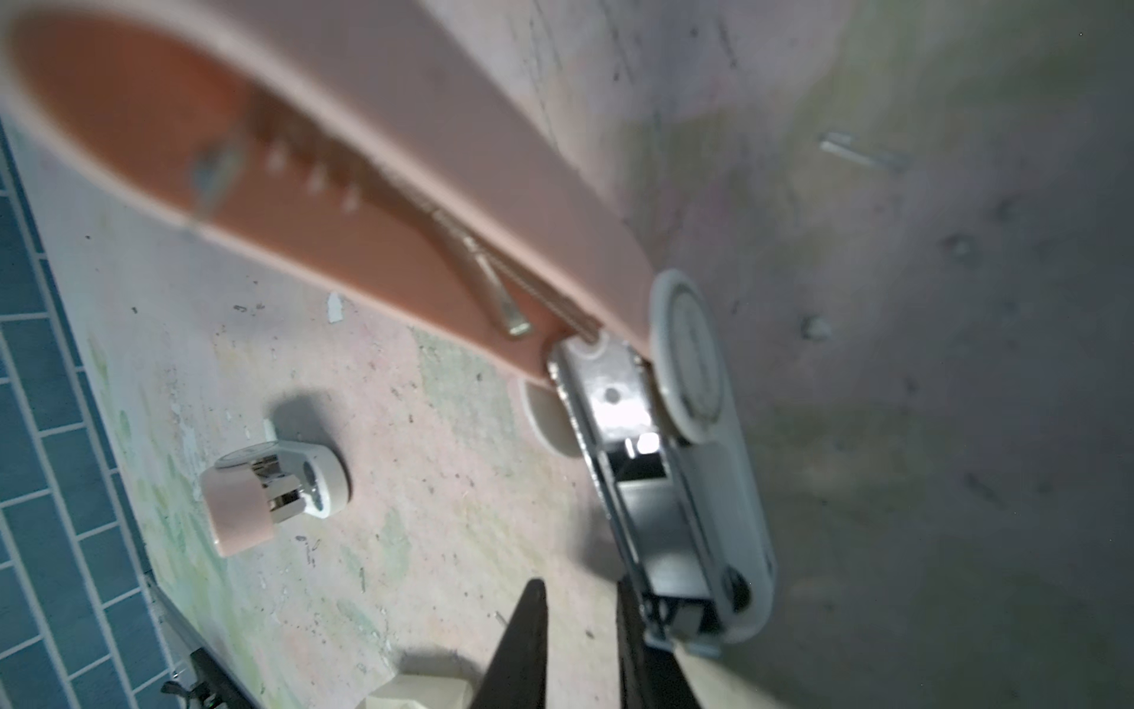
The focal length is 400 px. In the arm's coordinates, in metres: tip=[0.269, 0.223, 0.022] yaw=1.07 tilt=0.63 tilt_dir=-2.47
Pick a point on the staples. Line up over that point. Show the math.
Staples: pixel (863, 151)
Going straight down, the gripper lands at: (592, 575)
Offset right in the picture ~ 0.044 m
Offset up in the picture ~ 0.087 m
Picture right, in the arm's axes = (cos(yaw), sin(yaw)) = (cos(1.07), sin(1.07)) = (0.480, 0.877)
Picture up, in the arm's axes = (-sin(yaw), cos(yaw)) = (-0.877, 0.480)
Move = offset right * picture right + offset up * picture up = 0.044 * (0.480, 0.877) + 0.087 * (-0.877, 0.480) = (-0.055, 0.080) m
New position = tip + move = (0.269, 0.223) + (-0.055, 0.080) = (0.214, 0.303) m
Distance to move = sqrt((-0.055)**2 + 0.080**2) = 0.097 m
Lined up already (within 0.02 m)? 0.097 >= 0.02, so no
